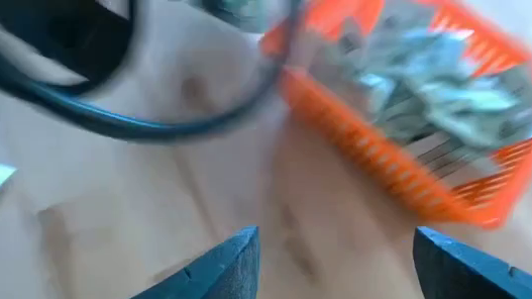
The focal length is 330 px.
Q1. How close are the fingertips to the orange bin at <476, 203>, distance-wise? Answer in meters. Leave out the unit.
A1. 0.094

